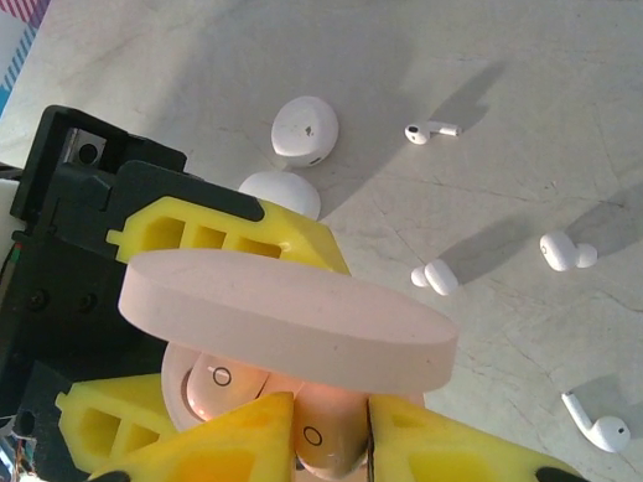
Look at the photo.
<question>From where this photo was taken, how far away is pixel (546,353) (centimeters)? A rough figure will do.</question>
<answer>~25 centimeters</answer>
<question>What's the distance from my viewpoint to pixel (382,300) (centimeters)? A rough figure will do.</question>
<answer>~9 centimeters</answer>
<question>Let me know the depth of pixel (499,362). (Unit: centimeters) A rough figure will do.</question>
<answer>~26 centimeters</answer>
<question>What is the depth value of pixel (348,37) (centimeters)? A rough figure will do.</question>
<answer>~35 centimeters</answer>
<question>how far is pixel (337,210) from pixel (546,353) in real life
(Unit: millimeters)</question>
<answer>~153 millimeters</answer>
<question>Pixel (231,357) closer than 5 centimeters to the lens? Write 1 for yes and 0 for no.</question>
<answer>0</answer>
